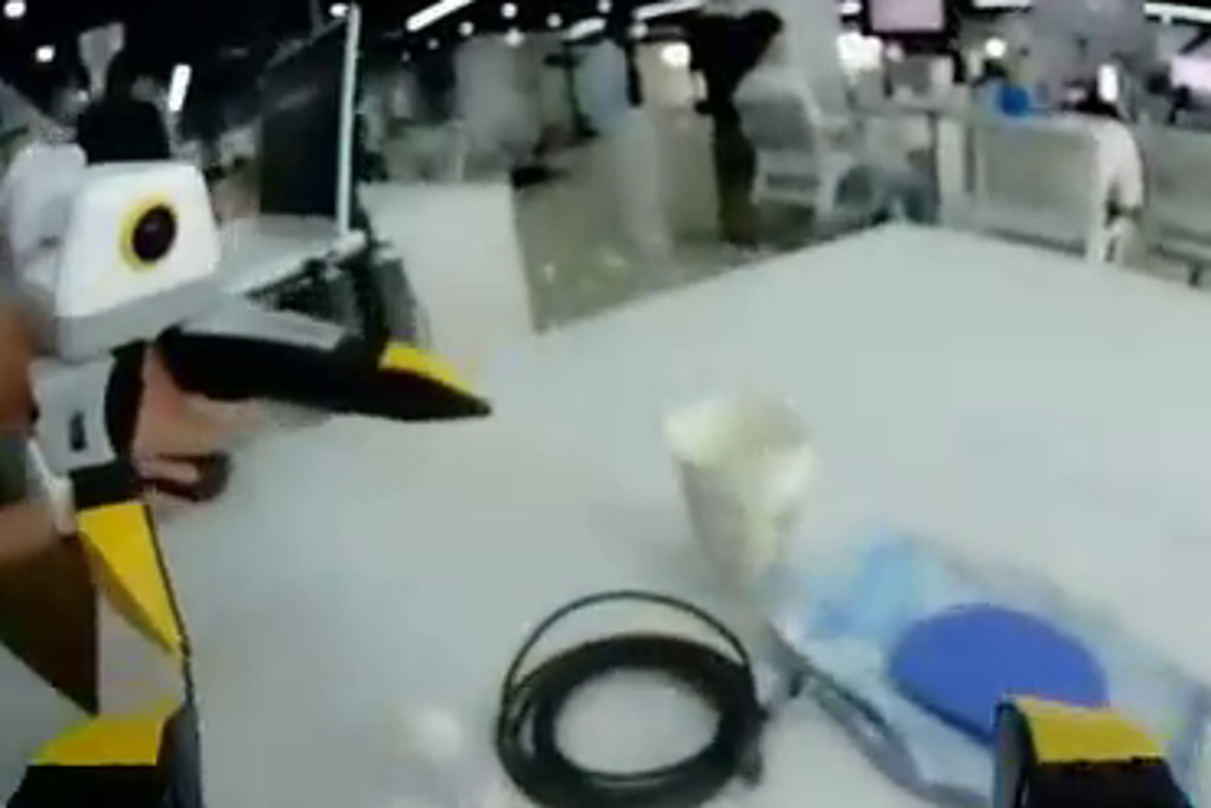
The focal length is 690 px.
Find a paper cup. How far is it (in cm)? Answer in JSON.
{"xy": [714, 434], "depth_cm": 35.3}
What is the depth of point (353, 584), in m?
0.389
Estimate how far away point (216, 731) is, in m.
0.284
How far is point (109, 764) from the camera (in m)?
0.072
